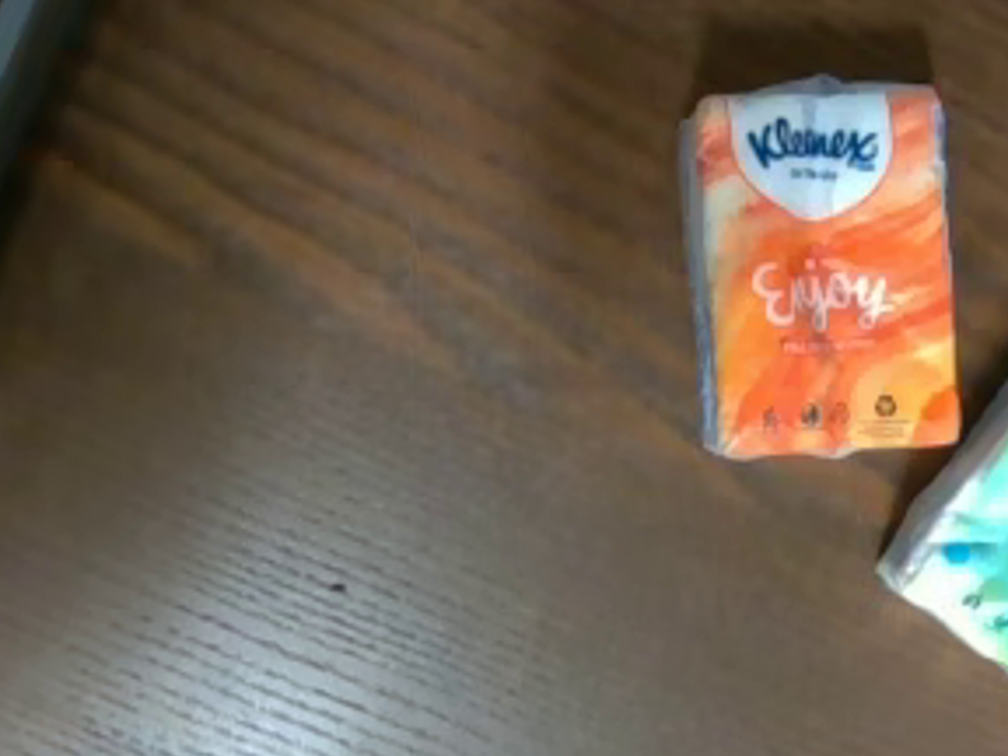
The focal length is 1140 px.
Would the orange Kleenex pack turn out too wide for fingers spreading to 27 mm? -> yep
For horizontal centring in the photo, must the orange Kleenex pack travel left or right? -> left
